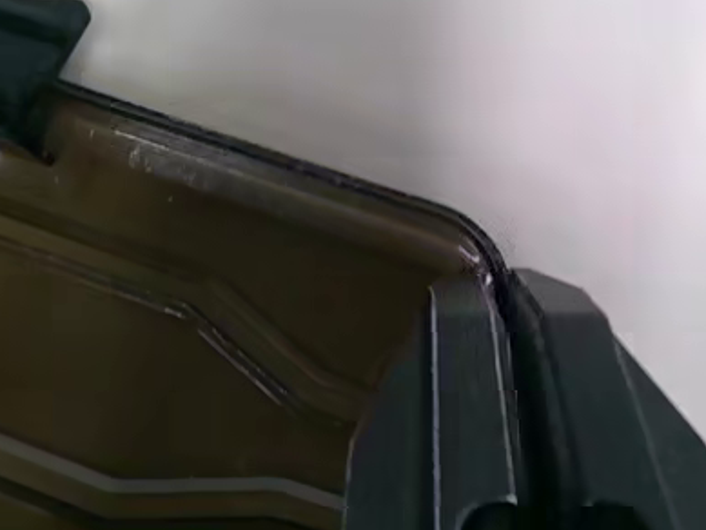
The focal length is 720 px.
<question>Need depth of the surface at (x=645, y=280) from the camera. Give it in centimetres.</question>
<answer>10.8 centimetres</answer>
<question>Which sits in front relative to the camera, the surface at (x=521, y=293) or the surface at (x=594, y=472)?</question>
<answer>the surface at (x=594, y=472)</answer>
<question>What's the depth to the surface at (x=461, y=374)? Give it in centimetres.</question>
<answer>6.9 centimetres</answer>
<question>Let me know the depth of the surface at (x=122, y=146). Give it in centimetres.</question>
<answer>11.4 centimetres</answer>
<question>what is distance of the surface at (x=657, y=278) to the camera
Give it in centimetres.</question>
<answer>10.8 centimetres</answer>
<question>Camera-to-surface at (x=218, y=314) range? Give it in centimetres.</question>
<answer>10.9 centimetres</answer>
